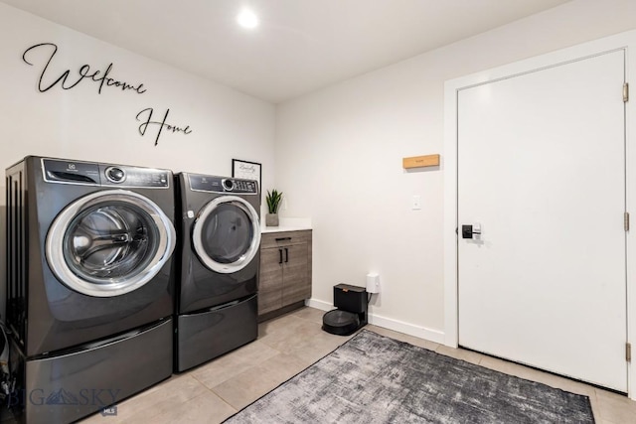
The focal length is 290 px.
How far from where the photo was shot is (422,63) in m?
2.45

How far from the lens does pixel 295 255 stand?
3.02m

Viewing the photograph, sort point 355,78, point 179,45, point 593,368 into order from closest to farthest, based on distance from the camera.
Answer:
point 593,368 < point 179,45 < point 355,78

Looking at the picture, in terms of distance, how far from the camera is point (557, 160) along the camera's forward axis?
6.15 ft

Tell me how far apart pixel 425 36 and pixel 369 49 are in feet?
1.44

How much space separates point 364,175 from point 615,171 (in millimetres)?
1725

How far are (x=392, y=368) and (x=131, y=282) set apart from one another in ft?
5.66

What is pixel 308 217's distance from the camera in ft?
10.7

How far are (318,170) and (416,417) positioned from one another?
7.69ft

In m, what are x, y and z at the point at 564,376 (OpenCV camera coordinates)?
(1.60, 1.07, 1.85)

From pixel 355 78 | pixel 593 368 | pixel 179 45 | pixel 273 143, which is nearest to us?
pixel 593 368

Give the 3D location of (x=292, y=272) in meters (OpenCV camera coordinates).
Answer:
(-0.26, 0.63, 2.98)

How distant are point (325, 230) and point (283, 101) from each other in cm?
171

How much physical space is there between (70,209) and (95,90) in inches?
52.3

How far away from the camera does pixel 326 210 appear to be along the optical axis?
3105mm

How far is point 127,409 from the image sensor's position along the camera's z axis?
154 centimetres

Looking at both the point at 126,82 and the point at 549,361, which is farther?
the point at 126,82

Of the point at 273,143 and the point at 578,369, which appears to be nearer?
the point at 578,369

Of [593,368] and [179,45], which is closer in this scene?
[593,368]

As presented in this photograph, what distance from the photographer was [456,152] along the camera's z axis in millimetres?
2262

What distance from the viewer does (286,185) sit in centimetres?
350

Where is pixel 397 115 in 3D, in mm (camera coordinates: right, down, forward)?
(716, -874, 2590)

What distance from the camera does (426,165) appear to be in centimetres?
239
